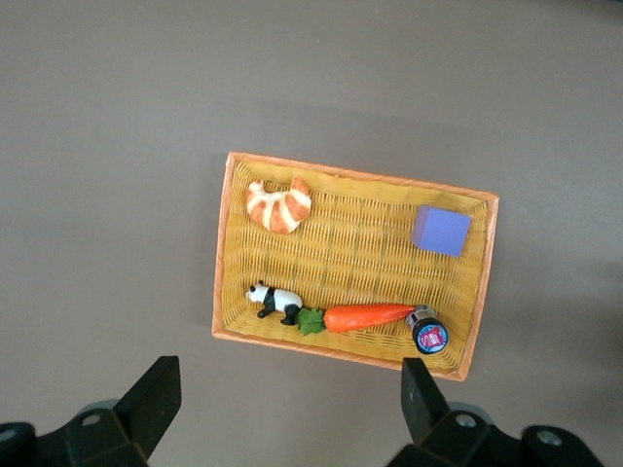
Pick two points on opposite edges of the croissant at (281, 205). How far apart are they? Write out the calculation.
True span ≈ 9.7 cm
Opposite edges: (247, 208), (310, 203)
Span in pixels = sqrt((310 - 247)^2 + (208 - 203)^2) = 63 px
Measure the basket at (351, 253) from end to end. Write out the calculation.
True span ≈ 40.0 cm
Opposite edges: (218, 245), (486, 288)
Span in pixels = sqrt((486 - 218)^2 + (288 - 245)^2) = 271 px
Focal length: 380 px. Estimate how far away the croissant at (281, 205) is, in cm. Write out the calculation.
Distance = focal length * true span / span in pixels = 380 * 9.7 / 63 = 58.5 cm
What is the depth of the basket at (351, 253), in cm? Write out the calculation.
Distance = focal length * true span / span in pixels = 380 * 40.0 / 271 = 56.1 cm
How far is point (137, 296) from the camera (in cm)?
65.2
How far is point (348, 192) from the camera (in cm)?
58.8
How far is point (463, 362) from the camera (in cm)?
56.0
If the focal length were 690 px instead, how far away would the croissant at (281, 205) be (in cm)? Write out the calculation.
Distance = focal length * true span / span in pixels = 690 * 9.7 / 63 = 106.2 cm
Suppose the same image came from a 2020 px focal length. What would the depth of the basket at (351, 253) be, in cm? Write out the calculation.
Distance = focal length * true span / span in pixels = 2020 * 40.0 / 271 = 298.2 cm
